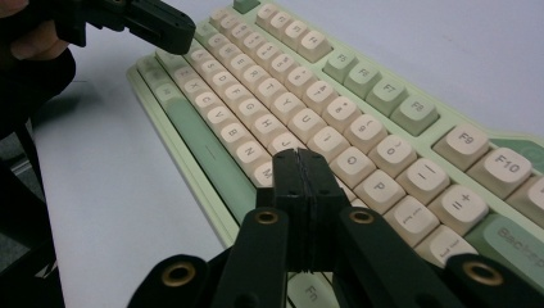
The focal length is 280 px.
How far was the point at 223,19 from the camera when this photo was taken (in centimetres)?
23.5

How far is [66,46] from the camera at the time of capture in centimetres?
21.7

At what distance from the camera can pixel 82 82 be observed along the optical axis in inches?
11.05

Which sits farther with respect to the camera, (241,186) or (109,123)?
(109,123)

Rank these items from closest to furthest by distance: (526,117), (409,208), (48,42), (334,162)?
(409,208) < (334,162) < (526,117) < (48,42)

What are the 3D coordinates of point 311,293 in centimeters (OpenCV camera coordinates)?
(1.7, 5.9, 11.7)

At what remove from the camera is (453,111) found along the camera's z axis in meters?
0.153

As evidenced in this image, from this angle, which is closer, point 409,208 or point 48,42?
point 409,208

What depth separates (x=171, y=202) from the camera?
186mm

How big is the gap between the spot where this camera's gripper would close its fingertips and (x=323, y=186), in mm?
35

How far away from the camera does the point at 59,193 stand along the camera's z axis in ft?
0.678

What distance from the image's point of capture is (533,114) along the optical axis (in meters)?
0.175

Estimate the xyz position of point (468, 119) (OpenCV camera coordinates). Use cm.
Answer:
(10.6, -1.8, 14.9)

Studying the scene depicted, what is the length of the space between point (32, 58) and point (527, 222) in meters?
0.321

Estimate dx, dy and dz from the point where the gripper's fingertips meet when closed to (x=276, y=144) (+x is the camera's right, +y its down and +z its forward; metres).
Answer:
(-0.006, -0.012, 0.048)

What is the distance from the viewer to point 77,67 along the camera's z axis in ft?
0.979

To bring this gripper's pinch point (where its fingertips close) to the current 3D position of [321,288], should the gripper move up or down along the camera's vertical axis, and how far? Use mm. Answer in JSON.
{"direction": "down", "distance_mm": 50}

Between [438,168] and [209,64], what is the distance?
16.8 cm

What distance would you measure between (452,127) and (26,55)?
284mm

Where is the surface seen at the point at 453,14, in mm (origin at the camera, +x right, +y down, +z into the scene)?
(159, -121, 241)

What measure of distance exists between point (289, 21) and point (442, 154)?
0.473 ft

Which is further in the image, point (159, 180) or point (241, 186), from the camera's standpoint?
point (159, 180)

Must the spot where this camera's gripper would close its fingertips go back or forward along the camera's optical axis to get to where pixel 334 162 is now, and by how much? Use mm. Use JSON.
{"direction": "forward", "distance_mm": 36}

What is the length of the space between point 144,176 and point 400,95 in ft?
0.583

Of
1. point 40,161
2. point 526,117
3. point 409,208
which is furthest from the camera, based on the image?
point 40,161

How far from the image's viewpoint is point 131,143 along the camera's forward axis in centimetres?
22.2

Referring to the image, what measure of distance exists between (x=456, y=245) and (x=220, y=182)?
116mm
